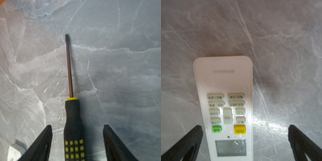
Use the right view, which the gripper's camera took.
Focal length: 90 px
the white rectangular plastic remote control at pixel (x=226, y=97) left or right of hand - Left.
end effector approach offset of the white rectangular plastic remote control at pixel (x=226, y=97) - 12 mm.
